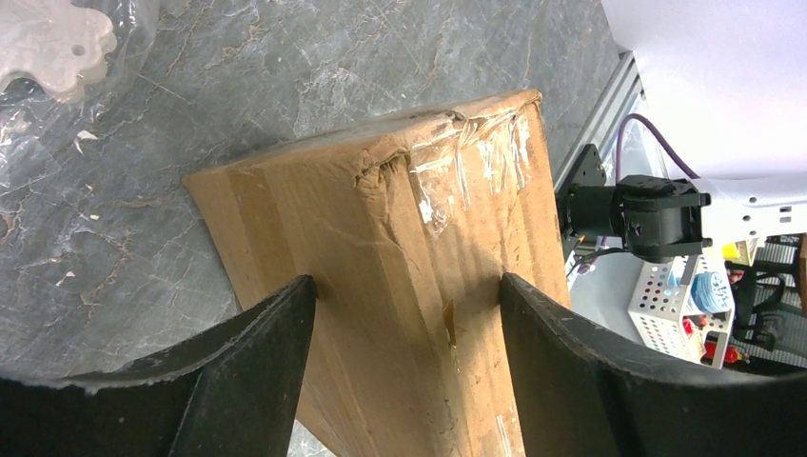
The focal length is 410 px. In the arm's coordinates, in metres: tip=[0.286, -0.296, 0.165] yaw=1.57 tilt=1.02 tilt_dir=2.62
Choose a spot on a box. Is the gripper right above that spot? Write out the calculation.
Box: pixel (396, 207)
Going straight down, the gripper lands at: (404, 281)
Error right in the image ≈ -0.026 m
Error up in the image ≈ 0.026 m
Image right, in the arm's axes = (cos(yaw), sin(yaw)) = (cos(1.57), sin(1.57)) = (0.001, 1.000)
Image up, in the arm's axes = (-sin(yaw), cos(yaw)) = (-1.000, 0.001)
Move = error right × image right + error up × image up = -0.026 × (0.001, 1.000) + 0.026 × (-1.000, 0.001) = (-0.026, -0.026) m
Target = tip + move = (0.286, -0.296) + (-0.026, -0.026) = (0.260, -0.322) m
Distance to move = √((-0.026)² + (-0.026)²) = 0.037 m
Lined up (within 0.02 m)? 0.037 ≥ 0.02, so no
